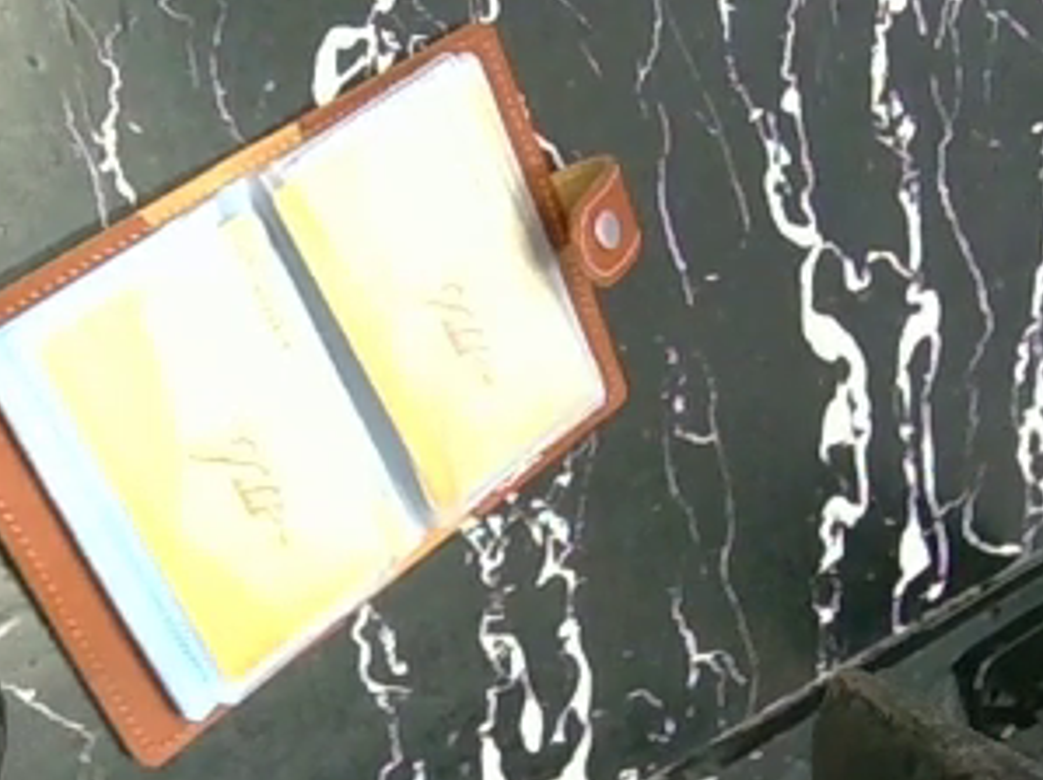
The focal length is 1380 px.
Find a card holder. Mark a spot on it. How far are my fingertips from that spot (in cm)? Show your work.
Where the fingertips would meet: pixel (399, 684), depth ~ 14.9 cm
Card holder: pixel (243, 403), depth ~ 29.0 cm
Ahead = object depth - fingertip depth = 29.0 - 14.9 = 14.1 cm
Right of the fingertips ~ -3.5 cm
Down from the fingertips ~ -4.1 cm
Total distance = sqrt(ahead**2 + right**2 + down**2) = sqrt(14.1**2 + (-3.5)**2 + (-4.1)**2) = 15.1 cm
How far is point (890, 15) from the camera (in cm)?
40.6
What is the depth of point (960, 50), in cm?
42.8
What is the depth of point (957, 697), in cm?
47.9
